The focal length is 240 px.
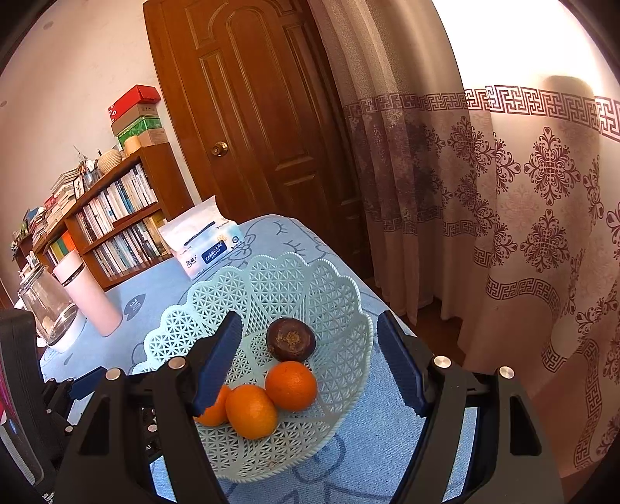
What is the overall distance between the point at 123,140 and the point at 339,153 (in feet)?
3.519

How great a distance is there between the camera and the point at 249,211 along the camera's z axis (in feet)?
3.804

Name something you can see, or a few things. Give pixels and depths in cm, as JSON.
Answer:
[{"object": "mint lattice fruit basket", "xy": [271, 283], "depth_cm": 25.1}, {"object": "dark brown passion fruit", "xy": [291, 339], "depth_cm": 18.9}, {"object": "wooden door", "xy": [263, 116], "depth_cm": 94.2}]

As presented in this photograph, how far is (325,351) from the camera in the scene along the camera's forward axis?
0.187 m

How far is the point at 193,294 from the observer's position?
24.3 cm

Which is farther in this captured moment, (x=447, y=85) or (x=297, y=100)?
(x=297, y=100)

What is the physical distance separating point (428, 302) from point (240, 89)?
1280mm

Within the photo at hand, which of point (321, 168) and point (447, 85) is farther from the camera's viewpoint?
point (321, 168)

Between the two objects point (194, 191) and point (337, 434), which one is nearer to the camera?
point (337, 434)

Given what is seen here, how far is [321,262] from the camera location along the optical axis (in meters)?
0.211

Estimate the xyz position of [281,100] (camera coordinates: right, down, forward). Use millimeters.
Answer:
(-115, -693, 911)

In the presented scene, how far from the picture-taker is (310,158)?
1.049m

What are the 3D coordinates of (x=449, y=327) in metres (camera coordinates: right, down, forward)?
(0.599, 0.308, 0.844)

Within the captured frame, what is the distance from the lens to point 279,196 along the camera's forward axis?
1.126 meters

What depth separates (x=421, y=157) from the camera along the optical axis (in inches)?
25.60

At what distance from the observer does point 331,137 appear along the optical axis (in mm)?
1002

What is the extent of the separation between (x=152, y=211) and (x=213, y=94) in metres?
0.616

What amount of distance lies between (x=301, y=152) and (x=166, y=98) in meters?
0.766
